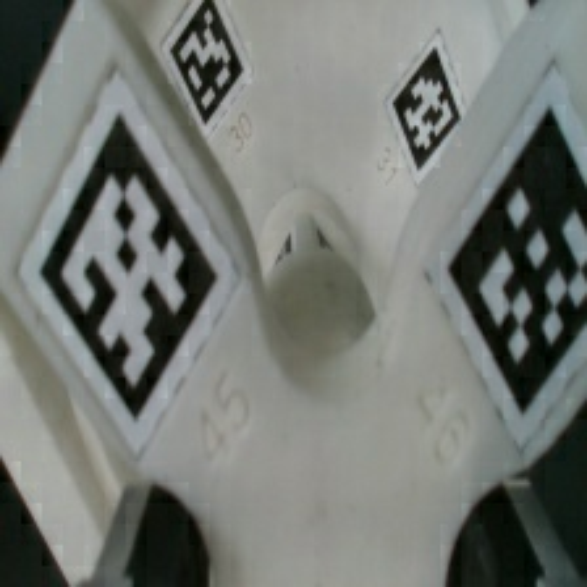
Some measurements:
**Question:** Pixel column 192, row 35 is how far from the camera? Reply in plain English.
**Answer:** The distance from the camera to pixel column 192, row 35 is 6.4 inches.

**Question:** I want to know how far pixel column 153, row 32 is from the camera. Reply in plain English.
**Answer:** The picture puts pixel column 153, row 32 at a depth of 6.3 inches.

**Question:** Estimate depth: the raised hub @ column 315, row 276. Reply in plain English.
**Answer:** The range from the camera to the raised hub @ column 315, row 276 is 4.3 inches.

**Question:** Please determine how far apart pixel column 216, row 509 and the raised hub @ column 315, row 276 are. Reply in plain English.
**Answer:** A straight line from pixel column 216, row 509 to the raised hub @ column 315, row 276 would be 1.9 inches long.

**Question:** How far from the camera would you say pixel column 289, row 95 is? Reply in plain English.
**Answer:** Pixel column 289, row 95 lies at roughly 6.6 inches from the camera.

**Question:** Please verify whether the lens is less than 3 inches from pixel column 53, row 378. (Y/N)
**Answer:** N

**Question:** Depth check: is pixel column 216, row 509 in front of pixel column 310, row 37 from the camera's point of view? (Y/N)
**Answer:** Y

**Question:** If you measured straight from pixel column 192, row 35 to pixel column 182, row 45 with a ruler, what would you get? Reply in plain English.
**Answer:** Pixel column 182, row 45 lies at a distance from pixel column 192, row 35 of about 0.2 inches.

